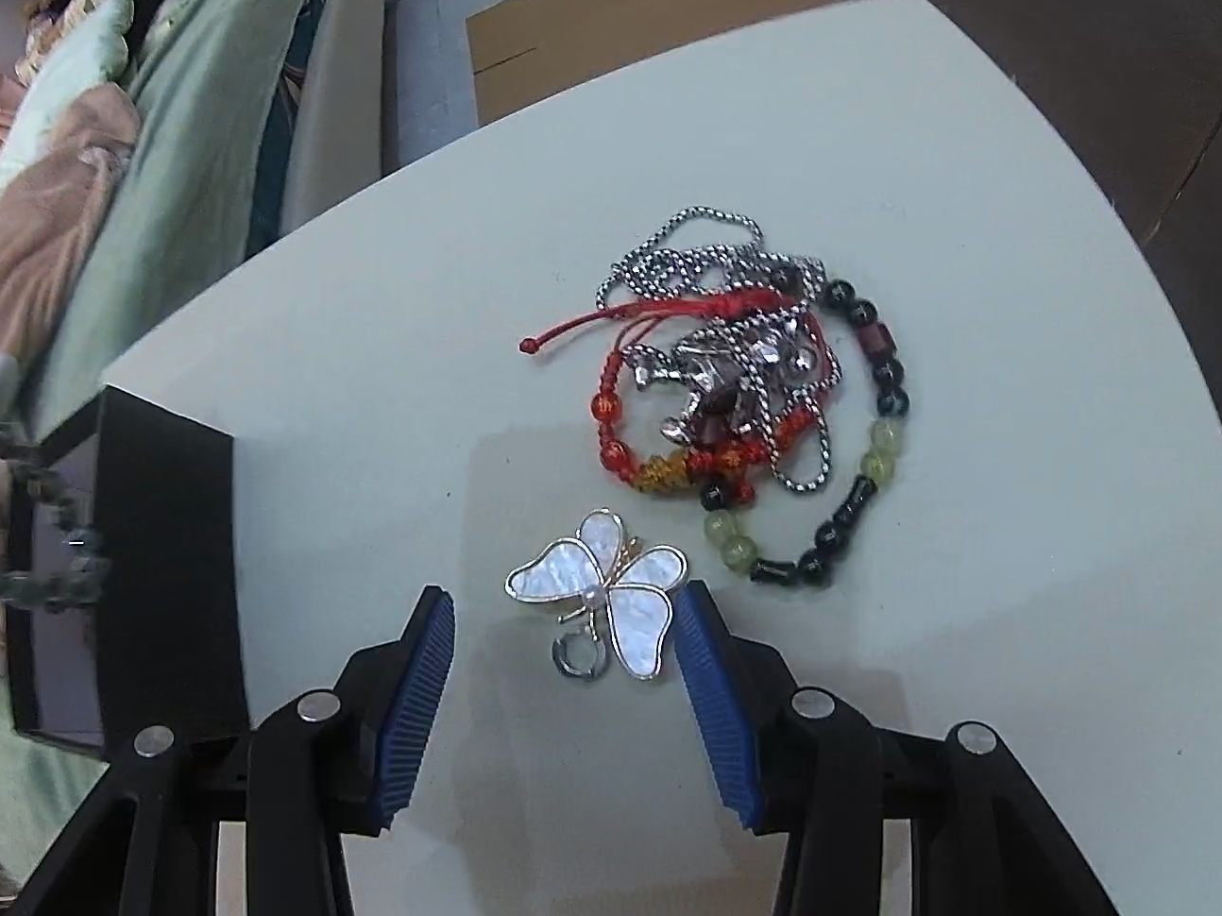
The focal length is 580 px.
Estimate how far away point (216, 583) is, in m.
0.17
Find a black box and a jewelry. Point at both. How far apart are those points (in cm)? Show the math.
Black box: at (153, 653), depth ≈ 13.1 cm
Jewelry: at (619, 581), depth ≈ 13.2 cm
Gap in the image plane ≈ 13.6 cm
Depth gap = 13.2 − 13.1 = 0.1 cm
Straight-line distance = √(gap in the image plane² + depth gap²) = √(13.6² + 0.1²) = 13.6 cm
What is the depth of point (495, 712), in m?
0.13
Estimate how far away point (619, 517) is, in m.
0.14
